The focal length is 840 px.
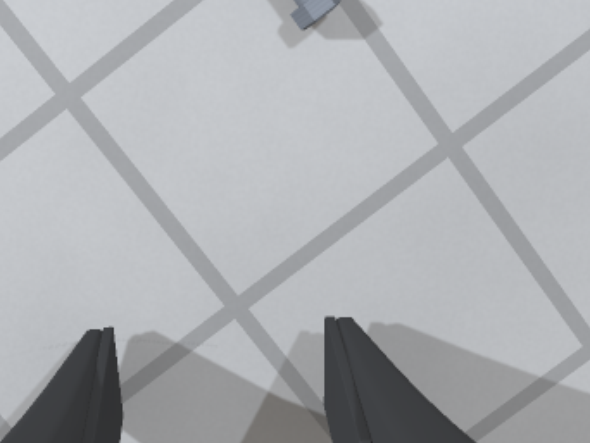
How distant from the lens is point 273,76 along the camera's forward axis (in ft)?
0.415

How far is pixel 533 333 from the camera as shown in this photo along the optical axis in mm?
139

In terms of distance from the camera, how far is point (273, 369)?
0.134 meters

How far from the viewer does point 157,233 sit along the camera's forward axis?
0.418 feet

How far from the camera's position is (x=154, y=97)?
124mm

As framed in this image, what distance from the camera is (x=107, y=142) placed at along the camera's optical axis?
0.124m

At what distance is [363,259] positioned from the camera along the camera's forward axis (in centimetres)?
13.3

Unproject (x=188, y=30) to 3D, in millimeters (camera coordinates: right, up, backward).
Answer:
(-16, 28, -123)

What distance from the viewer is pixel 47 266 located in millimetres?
126

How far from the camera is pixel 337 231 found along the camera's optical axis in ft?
0.432
